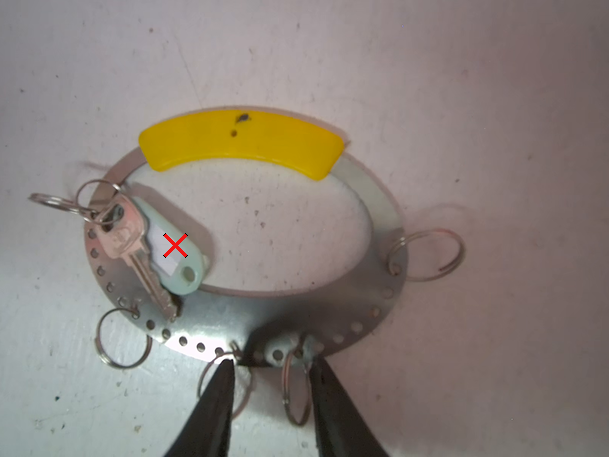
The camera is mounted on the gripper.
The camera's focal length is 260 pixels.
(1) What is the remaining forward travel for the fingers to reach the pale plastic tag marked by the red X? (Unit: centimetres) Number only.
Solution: 3.4
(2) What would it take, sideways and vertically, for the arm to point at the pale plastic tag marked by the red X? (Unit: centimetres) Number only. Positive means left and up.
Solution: [+3.9, +3.2]
